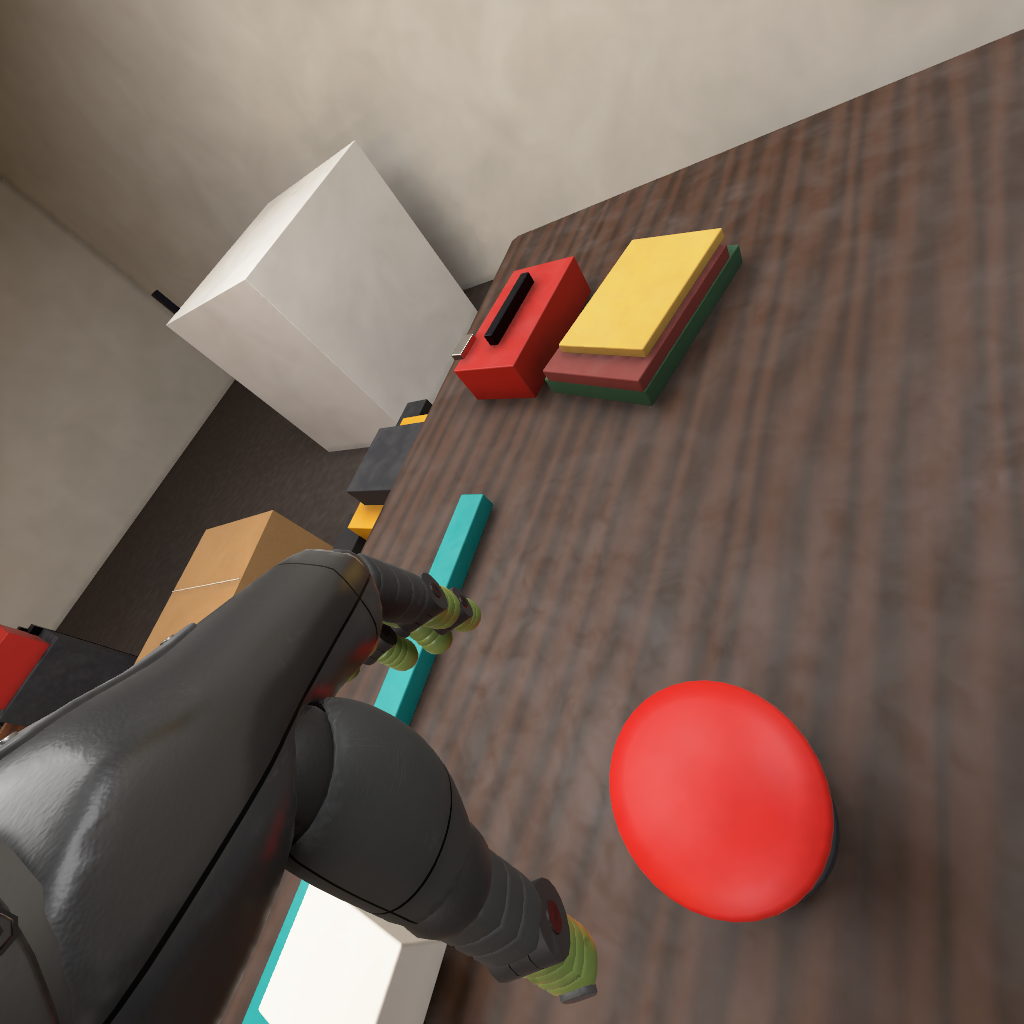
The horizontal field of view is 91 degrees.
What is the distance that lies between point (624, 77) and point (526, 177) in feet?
1.805

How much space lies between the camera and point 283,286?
71.01 inches

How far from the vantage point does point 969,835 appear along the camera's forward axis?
26.4 centimetres

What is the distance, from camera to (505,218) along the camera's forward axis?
2.441m

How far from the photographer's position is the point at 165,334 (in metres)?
4.067

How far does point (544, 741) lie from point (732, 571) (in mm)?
206

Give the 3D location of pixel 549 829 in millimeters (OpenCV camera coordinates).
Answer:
(28, 237, 374)

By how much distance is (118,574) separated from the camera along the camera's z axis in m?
3.458

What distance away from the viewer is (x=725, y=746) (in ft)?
0.815

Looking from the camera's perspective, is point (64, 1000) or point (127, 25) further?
point (127, 25)

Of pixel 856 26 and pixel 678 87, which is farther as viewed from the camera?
pixel 678 87

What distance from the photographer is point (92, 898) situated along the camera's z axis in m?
0.053

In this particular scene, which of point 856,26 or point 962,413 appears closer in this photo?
point 962,413

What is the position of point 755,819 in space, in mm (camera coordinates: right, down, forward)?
(110, 139, 227)

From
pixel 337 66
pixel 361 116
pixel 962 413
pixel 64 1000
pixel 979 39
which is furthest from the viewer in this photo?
pixel 361 116

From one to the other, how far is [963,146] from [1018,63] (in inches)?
5.00

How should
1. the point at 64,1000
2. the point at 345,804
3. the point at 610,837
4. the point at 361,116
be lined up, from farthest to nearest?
the point at 361,116 > the point at 610,837 > the point at 345,804 > the point at 64,1000

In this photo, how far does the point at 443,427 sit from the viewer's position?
74.2cm

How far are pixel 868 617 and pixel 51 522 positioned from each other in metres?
4.703

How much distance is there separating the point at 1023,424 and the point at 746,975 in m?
0.398

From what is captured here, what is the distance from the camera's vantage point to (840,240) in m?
0.526

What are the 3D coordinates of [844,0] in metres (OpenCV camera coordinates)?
(0.986, -1.516, 1.487)

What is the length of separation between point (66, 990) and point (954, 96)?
88.2cm
